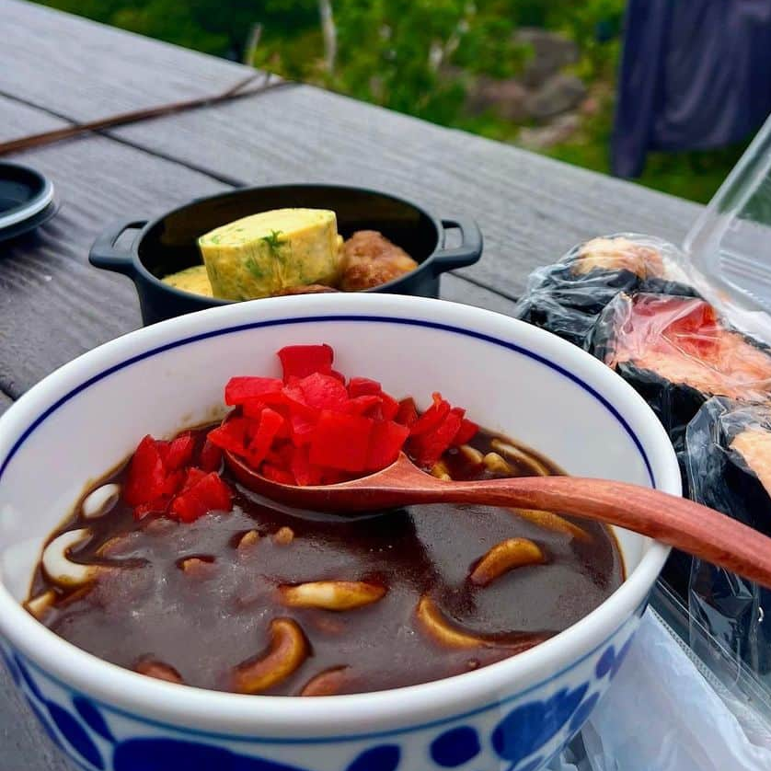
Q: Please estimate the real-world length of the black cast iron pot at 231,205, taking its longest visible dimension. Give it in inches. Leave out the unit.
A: 5.5
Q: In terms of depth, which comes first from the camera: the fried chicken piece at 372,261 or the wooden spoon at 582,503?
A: wooden spoon
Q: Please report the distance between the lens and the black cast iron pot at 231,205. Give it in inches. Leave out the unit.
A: 22.8
